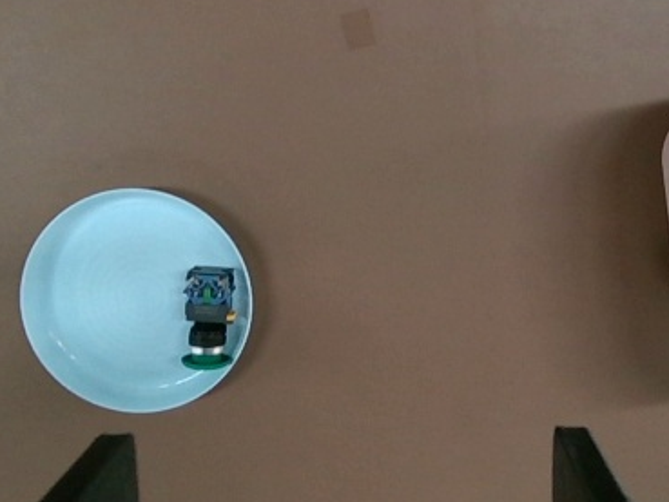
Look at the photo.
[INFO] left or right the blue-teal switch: left
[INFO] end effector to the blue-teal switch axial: 37.9 cm
